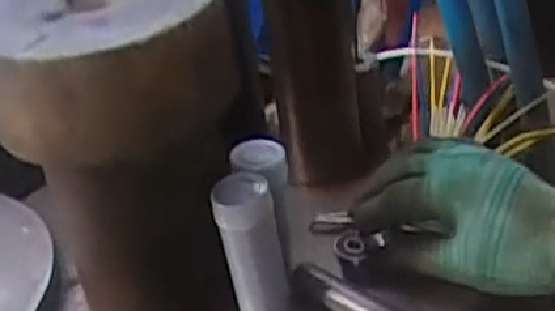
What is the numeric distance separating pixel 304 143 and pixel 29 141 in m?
0.264

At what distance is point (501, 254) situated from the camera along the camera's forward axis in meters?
0.529

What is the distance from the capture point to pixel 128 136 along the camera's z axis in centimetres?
48.9

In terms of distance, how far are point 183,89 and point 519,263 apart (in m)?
0.221

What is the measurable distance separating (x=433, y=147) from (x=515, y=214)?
0.283ft

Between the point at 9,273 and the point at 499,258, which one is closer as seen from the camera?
the point at 499,258

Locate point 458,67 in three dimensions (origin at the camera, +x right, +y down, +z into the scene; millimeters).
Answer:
(178, -87, 873)

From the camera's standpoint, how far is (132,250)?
0.553 m

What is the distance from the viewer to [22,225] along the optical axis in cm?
68.3

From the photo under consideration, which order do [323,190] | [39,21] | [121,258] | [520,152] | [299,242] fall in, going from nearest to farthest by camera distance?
[39,21], [121,258], [299,242], [323,190], [520,152]

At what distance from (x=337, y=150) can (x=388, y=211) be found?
0.148 metres

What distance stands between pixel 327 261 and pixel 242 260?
0.080 meters

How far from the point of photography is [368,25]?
990mm

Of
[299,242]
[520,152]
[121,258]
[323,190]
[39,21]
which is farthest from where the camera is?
[520,152]

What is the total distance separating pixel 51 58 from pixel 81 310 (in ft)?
0.761

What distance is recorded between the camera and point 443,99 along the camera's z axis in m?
0.947

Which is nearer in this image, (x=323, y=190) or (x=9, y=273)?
(x=9, y=273)

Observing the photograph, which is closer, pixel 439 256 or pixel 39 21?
pixel 39 21

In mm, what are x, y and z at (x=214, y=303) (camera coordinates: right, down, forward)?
(-41, 96, 581)

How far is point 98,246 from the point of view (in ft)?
1.833

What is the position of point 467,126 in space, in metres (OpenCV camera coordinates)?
(0.177, -0.027, 0.827)

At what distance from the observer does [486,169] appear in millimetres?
540

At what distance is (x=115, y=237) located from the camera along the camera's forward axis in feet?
1.792
